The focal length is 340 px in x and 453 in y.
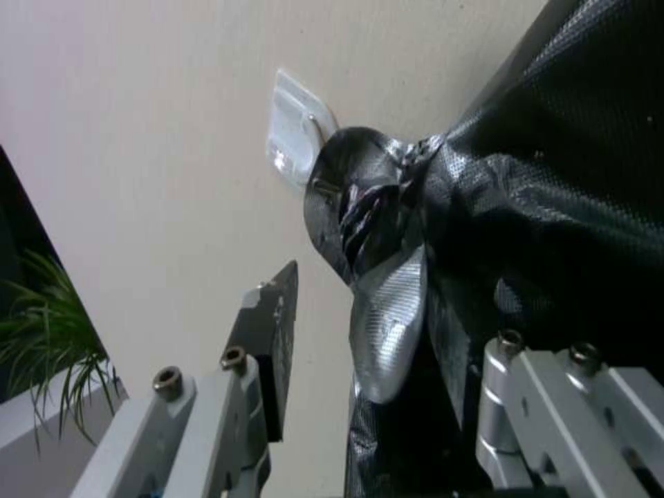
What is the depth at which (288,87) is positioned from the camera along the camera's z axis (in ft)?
0.644

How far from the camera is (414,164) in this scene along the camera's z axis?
125 millimetres

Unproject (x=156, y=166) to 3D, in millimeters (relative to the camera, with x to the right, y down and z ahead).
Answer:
(-171, -60, 329)

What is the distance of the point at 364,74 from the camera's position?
16.6cm

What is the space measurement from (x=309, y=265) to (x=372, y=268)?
0.097 meters

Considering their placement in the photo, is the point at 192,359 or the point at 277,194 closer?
the point at 277,194

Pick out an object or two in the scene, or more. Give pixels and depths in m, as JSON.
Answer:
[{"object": "hook", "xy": [294, 132], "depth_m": 0.198}]

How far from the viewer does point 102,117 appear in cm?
38.7

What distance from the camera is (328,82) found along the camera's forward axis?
7.08 inches

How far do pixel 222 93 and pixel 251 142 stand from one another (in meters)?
0.037

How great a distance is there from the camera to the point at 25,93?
54.7cm

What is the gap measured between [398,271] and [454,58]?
0.243 ft

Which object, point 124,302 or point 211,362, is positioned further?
point 124,302

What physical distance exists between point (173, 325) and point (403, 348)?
0.362 metres

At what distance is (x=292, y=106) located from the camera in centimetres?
19.6

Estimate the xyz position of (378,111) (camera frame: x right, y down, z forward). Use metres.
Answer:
(0.023, -0.051, 0.166)

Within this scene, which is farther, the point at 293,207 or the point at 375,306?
the point at 293,207

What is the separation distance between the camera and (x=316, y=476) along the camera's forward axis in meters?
0.276
